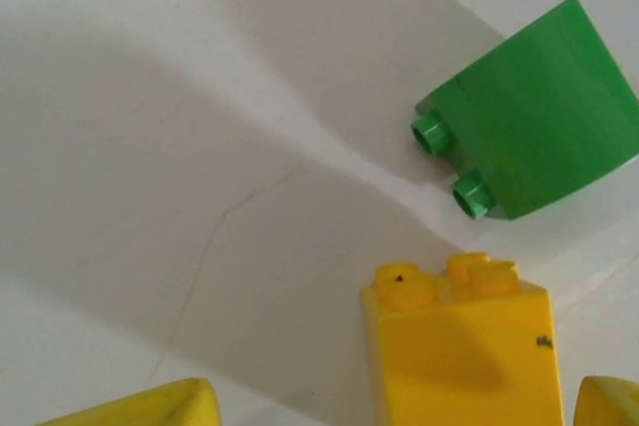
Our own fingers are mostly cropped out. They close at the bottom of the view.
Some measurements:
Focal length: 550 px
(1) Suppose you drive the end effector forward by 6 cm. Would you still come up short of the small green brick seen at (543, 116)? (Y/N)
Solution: N
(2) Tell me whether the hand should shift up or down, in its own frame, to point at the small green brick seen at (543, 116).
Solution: Move the gripper up.
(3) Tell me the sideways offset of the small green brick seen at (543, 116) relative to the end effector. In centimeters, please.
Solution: Roughly 2.7 cm right.
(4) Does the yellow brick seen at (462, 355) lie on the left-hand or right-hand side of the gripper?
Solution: Hmm, right.
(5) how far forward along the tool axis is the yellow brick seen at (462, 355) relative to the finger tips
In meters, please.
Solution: It's 0.005 m.
